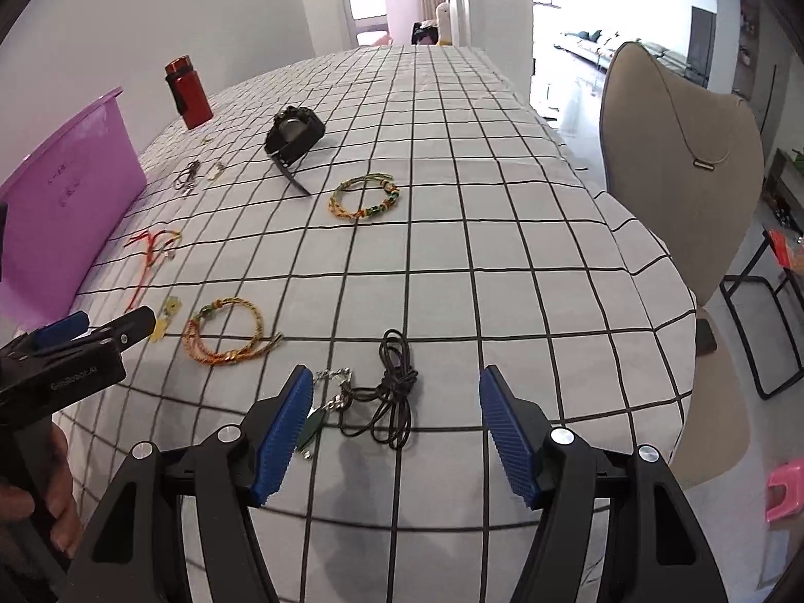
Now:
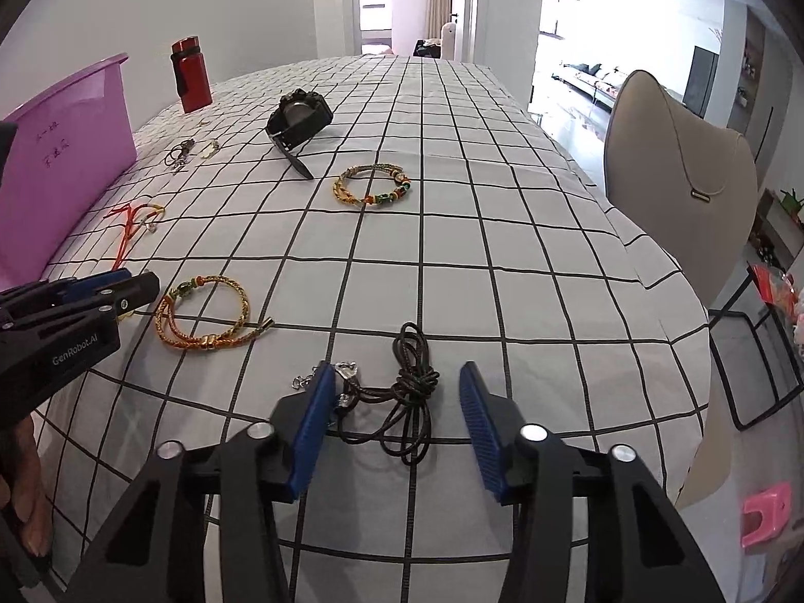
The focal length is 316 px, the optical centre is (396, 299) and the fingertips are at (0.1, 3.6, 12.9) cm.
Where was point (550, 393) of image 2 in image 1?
[522, 386]
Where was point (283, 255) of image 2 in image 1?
[288, 273]
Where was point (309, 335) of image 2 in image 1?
[314, 345]
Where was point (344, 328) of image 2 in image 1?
[342, 337]
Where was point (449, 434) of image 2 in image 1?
[430, 424]
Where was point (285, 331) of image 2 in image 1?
[293, 343]
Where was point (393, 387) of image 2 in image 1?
[377, 387]
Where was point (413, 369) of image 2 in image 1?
[397, 369]
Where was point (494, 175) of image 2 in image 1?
[481, 173]
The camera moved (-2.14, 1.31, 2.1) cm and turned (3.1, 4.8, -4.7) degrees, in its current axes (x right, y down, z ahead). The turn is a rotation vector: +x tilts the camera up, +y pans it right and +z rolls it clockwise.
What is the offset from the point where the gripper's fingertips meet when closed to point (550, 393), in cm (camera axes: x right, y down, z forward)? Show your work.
In image 1: (522, 386)
Lens distortion: too large to triangulate
Depth by eye: about 12.1 cm
Right of the camera: about 6.7 cm
Down from the camera: about 4.1 cm
From the fingertips = (right, down, depth) - fingertips = (6.7, 4.1, 12.1) - (0.1, 3.6, 12.9) = (6.6, 0.5, -0.8) cm
Between the fingers? no
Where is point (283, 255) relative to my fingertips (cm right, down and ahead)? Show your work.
In image 1: (288, 273)
Lens distortion: too large to triangulate
Depth by eye: about 17.5 cm
Right of the camera: about -6.6 cm
Down from the camera: about -2.6 cm
From the fingertips = (right, down, depth) - fingertips = (-6.6, -2.6, 17.5) - (0.1, 3.6, 12.9) = (-6.7, -6.2, 4.6) cm
Between the fingers? no
